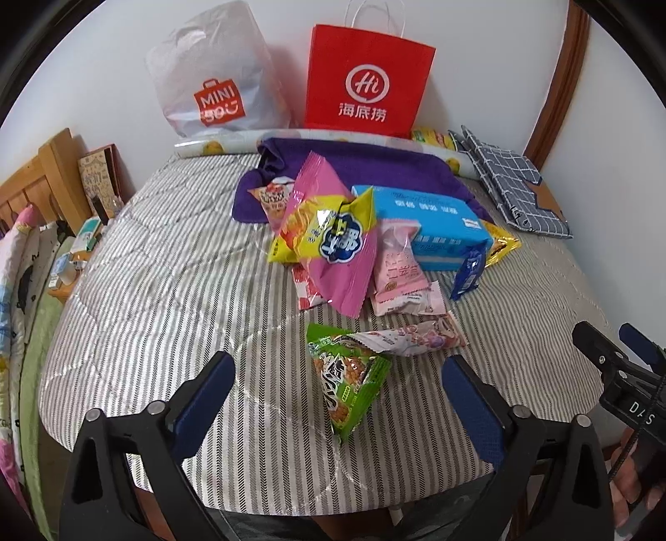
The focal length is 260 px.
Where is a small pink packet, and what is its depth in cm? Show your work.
Location: (398, 275)
Opposite edges: (398, 218), (402, 295)
Size in pixels = sqrt((402 - 398)**2 + (295 - 218)**2) = 77 px
Real size ~ 7.0 cm
Distance = focal length * real size / size in pixels = 260 * 7.0 / 77 = 23.6 cm
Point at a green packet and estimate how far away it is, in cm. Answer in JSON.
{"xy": [352, 373], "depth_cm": 14.5}
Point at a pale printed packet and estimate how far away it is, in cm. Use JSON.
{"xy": [442, 333], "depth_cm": 20.3}
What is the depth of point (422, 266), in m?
0.27
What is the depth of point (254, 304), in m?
0.22
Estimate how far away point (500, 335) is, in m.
0.24
